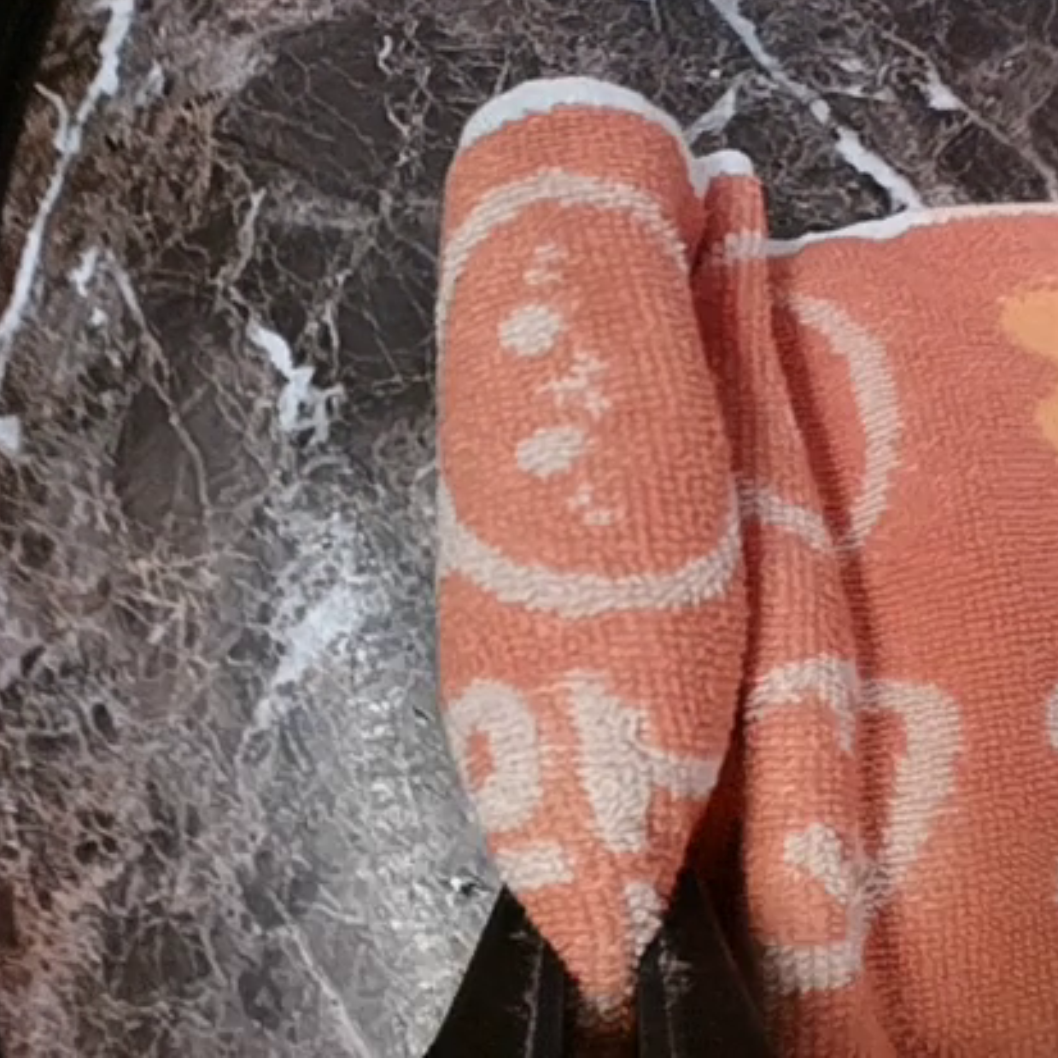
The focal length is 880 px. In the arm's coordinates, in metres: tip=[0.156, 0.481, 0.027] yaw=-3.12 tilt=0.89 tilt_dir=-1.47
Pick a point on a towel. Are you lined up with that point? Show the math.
Towel: at (946, 577)
Where the gripper would land, going straight down: (613, 882)
Offset right in the image ≈ 0.045 m
Offset up in the image ≈ 0.037 m
Image right, in the arm's axes = (cos(yaw), sin(yaw)) = (cos(-3.12), sin(-3.12)) = (-1.000, -0.022)
Image up, in the arm's axes = (-sin(yaw), cos(yaw)) = (0.022, -1.000)
Move = offset right · image right + offset up · image up = 0.045 · (-1.000, -0.022) + 0.037 · (0.022, -1.000) = (-0.044, -0.038) m
New position = tip + move = (0.156, 0.481) + (-0.044, -0.038) = (0.112, 0.443) m
Length of the move = √((-0.044)² + (-0.038)²) = 0.058 m
Lined up (within 0.02 m)? 0.058 ≥ 0.02, so no
